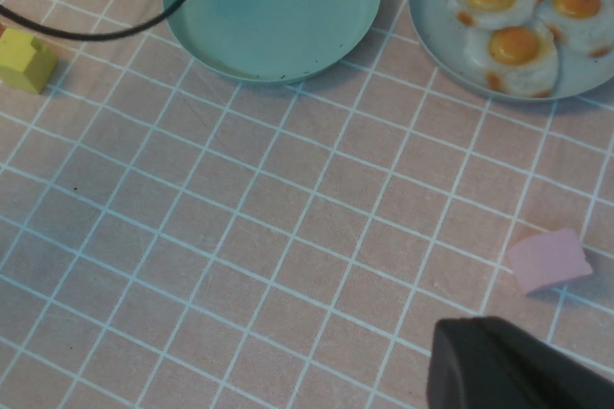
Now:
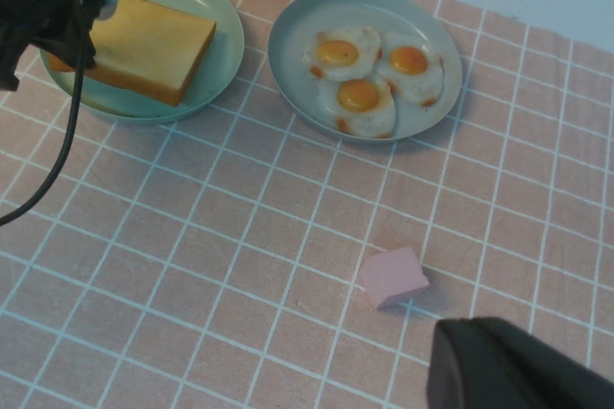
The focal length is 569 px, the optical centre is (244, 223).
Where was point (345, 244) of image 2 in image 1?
[492, 219]
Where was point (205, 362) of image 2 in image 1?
[332, 342]
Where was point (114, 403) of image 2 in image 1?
[240, 376]
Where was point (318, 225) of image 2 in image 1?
[460, 197]
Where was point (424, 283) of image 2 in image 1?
[588, 270]
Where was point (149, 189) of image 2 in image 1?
[274, 156]
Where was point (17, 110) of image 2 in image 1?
[142, 73]
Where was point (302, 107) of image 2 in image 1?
[445, 60]
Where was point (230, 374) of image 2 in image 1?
[358, 357]
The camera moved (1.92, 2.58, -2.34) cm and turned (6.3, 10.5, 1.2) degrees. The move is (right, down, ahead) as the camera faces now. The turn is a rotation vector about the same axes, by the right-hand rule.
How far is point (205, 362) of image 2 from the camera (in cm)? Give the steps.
Same point in image 1: (332, 342)
Lens distortion: small
Corrected for the turn = (332, 342) rotated by (-6.3, -10.5, -1.2) degrees = (231, 407)
Disparity in y = 407 - 362 = 45 px
Pixels from centre = 407 - 223 = 184 px
Depth = (focal length * move down - pixels from centre * move ahead) / disparity = (569 * 2.58 - 184 * (-2.34)) / 45 = (1468.02 - (-430.56)) / 45 = 1898.58 / 45 = 42.2 cm
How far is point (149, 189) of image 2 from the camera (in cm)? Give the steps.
Same point in image 1: (274, 156)
Lens distortion: small
Corrected for the turn = (274, 156) rotated by (-6.3, -10.5, -1.2) degrees = (169, 219)
Disparity in y = 219 - 189 = 30 px
Pixels from centre = 219 - 223 = -4 px
Depth = (focal length * move down - pixels from centre * move ahead) / disparity = (569 * 2.58 - (-4) * (-2.34)) / 30 = (1468.02 - 9.36) / 30 = 1458.66 / 30 = 48.6 cm
